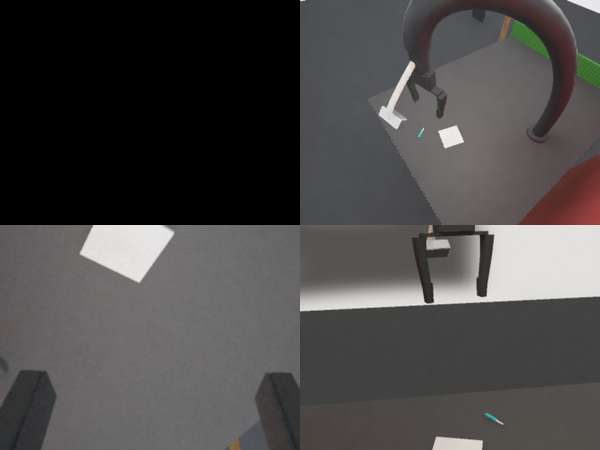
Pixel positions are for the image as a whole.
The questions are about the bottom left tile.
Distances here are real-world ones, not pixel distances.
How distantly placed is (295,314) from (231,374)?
0.179 metres

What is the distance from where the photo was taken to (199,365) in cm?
53.8

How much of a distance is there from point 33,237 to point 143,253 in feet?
0.448

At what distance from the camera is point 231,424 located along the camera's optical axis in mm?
724

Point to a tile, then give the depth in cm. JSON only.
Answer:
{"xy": [125, 238], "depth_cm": 33.8}

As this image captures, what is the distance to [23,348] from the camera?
1.677ft

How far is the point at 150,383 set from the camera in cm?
58.9

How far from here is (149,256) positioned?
35.6cm

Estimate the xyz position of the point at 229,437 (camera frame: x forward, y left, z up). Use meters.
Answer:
(0.781, -0.219, -0.271)

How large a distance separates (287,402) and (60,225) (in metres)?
0.321

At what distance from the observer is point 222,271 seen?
0.378 m

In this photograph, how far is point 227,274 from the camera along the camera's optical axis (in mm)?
382

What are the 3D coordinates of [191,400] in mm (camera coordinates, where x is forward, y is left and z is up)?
(637, -92, -140)

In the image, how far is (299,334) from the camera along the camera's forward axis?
1.540 ft
